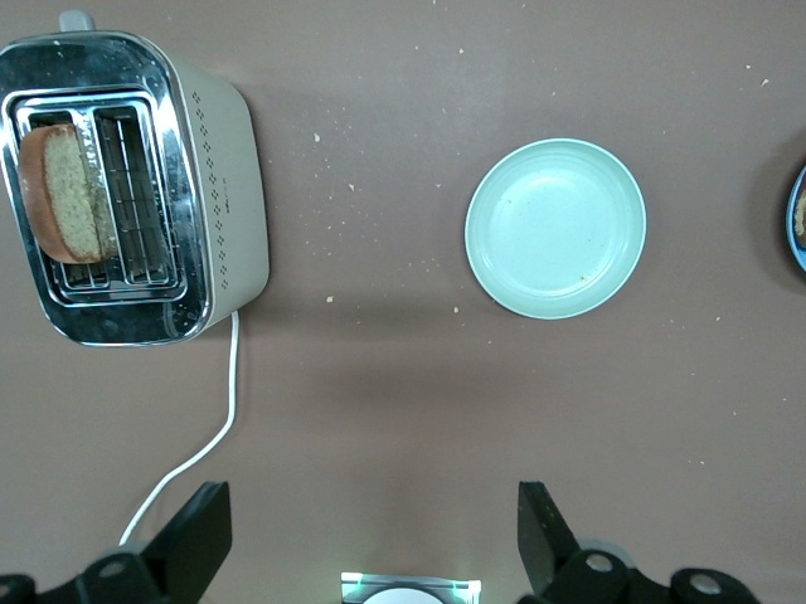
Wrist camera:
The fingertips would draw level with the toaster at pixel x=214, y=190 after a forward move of 26.9 centimeters.
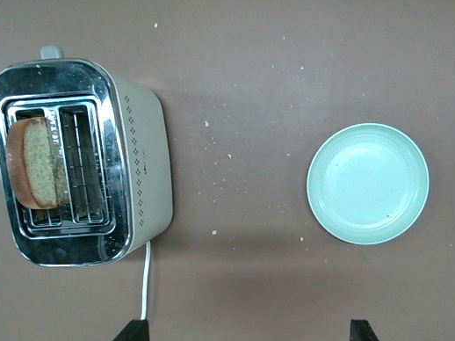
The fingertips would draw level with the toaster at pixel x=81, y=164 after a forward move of 26.4 centimeters.
